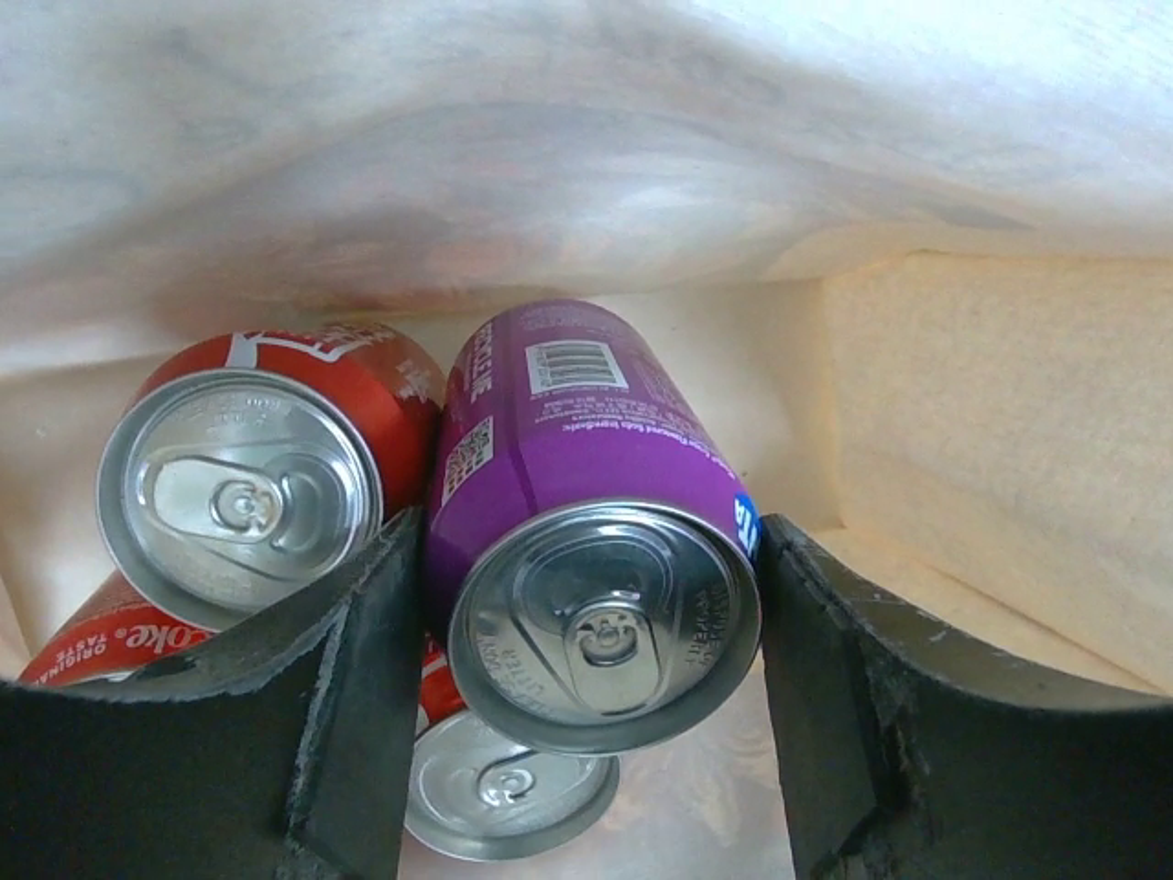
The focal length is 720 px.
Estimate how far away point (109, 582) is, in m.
0.170
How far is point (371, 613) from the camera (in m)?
0.099
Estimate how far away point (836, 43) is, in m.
0.081
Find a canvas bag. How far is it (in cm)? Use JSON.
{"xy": [959, 389], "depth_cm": 19.1}
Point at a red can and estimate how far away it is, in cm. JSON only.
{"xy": [266, 450], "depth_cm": 13.6}
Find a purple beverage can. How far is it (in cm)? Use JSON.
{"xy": [592, 523], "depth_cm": 11.3}
